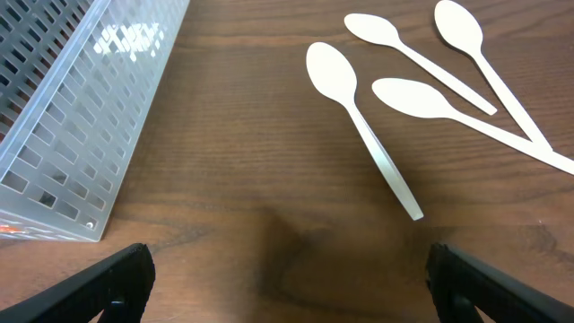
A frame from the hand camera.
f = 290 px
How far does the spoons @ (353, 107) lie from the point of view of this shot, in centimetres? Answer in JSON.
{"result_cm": 23.9}
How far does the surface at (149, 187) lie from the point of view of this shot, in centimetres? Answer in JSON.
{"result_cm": 21.5}
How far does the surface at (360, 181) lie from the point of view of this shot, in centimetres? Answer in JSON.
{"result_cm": 20.5}
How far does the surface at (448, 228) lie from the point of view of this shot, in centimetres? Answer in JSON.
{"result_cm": 18.4}
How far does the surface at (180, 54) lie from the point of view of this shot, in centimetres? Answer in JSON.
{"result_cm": 28.9}
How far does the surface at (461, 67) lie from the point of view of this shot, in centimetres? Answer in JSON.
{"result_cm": 25.3}
